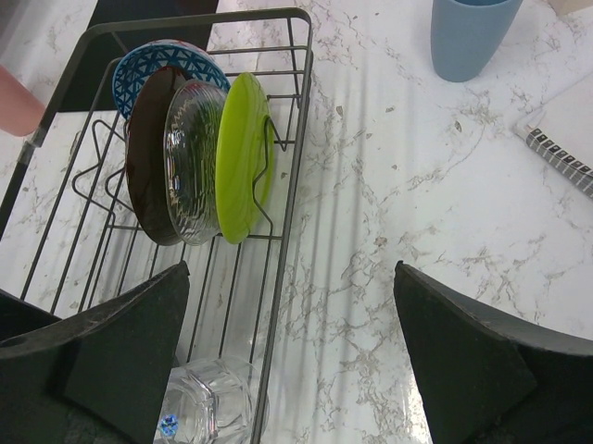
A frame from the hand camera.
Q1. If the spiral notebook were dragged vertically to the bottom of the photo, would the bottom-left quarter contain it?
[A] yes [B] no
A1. B

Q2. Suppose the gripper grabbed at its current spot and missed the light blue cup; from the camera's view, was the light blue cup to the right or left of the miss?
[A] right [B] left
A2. A

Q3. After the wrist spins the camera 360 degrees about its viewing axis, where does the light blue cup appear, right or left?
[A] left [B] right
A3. B

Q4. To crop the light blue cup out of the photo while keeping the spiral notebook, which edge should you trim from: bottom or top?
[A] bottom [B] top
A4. B

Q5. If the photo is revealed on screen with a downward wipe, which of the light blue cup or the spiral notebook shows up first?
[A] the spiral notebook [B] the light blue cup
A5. B

